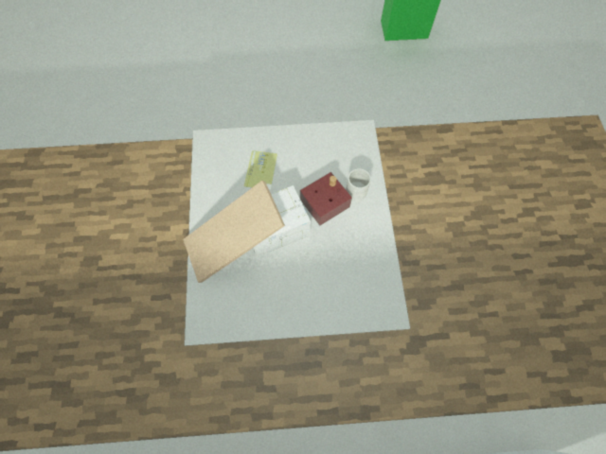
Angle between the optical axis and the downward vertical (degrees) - 24°
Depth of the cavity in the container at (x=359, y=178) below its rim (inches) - 2 inches
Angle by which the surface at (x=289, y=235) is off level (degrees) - 89°
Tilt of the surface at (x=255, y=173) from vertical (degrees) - 90°
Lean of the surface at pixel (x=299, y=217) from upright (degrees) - 90°
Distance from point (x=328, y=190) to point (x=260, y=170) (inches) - 6 inches
